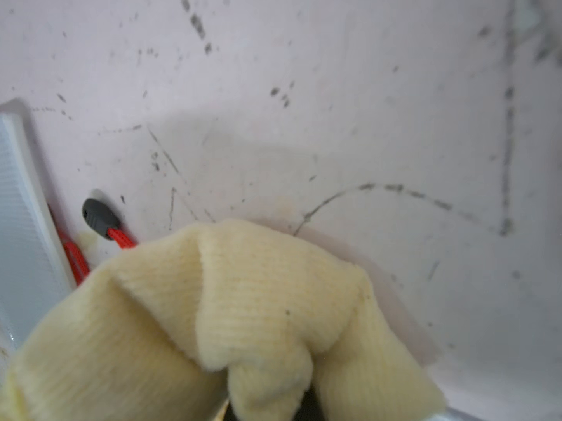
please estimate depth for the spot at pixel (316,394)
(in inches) 2.9 inches
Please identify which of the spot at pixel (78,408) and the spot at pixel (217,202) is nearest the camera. The spot at pixel (78,408)
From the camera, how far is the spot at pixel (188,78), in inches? 3.4 inches
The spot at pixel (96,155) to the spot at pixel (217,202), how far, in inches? 2.6 inches
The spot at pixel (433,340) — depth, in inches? 3.2 inches
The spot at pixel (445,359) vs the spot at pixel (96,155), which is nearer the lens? The spot at pixel (445,359)
